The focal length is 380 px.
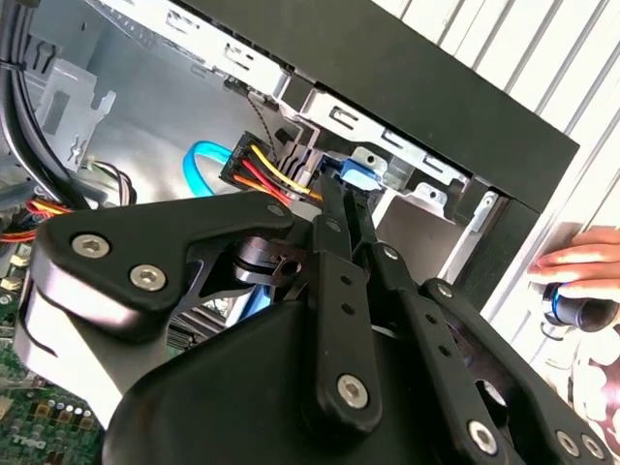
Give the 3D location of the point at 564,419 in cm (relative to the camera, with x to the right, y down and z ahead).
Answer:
(5.6, 4.2, 8.3)

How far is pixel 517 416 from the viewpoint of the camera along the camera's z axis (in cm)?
8.6

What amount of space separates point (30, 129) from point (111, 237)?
0.476 feet

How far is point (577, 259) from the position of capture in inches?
14.23

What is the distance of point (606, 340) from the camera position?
59.1 cm

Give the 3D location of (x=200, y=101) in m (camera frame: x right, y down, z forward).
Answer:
(-0.086, -0.102, 0.301)

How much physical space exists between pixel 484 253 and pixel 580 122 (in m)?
0.280

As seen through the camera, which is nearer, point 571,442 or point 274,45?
point 571,442

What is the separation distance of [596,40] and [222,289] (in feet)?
1.360

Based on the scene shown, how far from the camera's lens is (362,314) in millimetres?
84

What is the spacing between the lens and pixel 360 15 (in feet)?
0.468

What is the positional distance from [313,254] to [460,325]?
0.153ft

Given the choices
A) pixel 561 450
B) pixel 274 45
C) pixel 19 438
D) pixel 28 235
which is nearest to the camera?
pixel 561 450

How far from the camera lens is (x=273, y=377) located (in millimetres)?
68

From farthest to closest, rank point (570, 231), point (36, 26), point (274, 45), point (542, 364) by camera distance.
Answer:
1. point (542, 364)
2. point (570, 231)
3. point (36, 26)
4. point (274, 45)

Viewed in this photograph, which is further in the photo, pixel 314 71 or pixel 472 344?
pixel 314 71

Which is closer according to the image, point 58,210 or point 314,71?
point 314,71

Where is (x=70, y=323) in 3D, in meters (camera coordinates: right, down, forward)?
(-0.042, 0.016, 0.067)

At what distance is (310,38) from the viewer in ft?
0.464

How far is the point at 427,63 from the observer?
0.151 m

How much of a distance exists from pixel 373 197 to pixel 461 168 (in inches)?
1.63

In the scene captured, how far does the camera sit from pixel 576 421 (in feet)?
0.277
